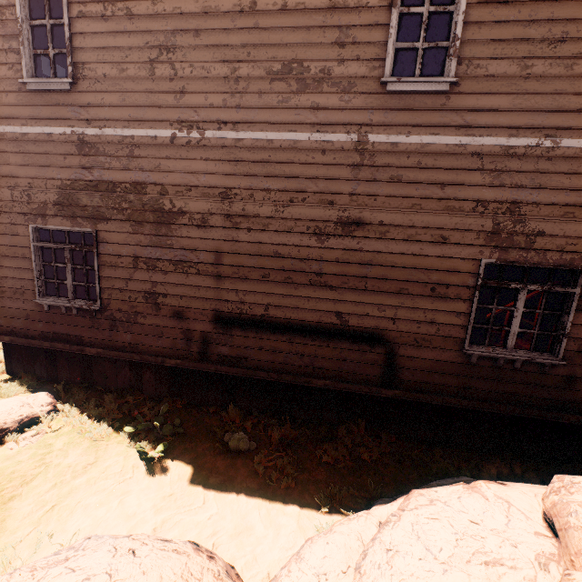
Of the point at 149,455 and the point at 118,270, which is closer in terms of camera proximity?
the point at 149,455

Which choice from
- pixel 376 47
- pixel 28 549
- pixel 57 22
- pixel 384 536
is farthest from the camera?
pixel 57 22

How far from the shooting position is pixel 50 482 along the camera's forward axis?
13.1 ft

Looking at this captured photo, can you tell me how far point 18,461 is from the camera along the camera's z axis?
13.9ft

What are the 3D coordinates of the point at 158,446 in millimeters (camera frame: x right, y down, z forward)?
(-2071, 2427, 4555)

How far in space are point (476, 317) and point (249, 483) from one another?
4.37 m

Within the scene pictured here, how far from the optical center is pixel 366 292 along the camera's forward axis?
4.84 metres

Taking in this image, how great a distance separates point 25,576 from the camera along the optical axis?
2.40 metres

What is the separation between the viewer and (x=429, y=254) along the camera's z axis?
4.56m

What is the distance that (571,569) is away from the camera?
6.59 feet

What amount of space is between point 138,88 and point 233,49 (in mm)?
1686

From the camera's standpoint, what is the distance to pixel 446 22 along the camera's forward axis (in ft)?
23.9

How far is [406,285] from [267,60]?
4.06 meters

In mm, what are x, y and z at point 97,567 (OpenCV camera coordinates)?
(-1567, 2245, 2359)

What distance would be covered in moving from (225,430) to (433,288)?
4255mm

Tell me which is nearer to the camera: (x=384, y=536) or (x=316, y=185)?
(x=384, y=536)

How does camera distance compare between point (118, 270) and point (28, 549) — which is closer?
point (28, 549)

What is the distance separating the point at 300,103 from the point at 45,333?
6616mm

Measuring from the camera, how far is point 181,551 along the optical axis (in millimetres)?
2656

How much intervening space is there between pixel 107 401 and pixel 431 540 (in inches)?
222

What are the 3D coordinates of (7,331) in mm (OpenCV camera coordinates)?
(-5981, 854, 6145)

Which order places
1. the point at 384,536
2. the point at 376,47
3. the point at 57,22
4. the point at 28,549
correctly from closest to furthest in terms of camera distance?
1. the point at 384,536
2. the point at 28,549
3. the point at 376,47
4. the point at 57,22

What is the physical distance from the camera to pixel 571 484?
256 cm
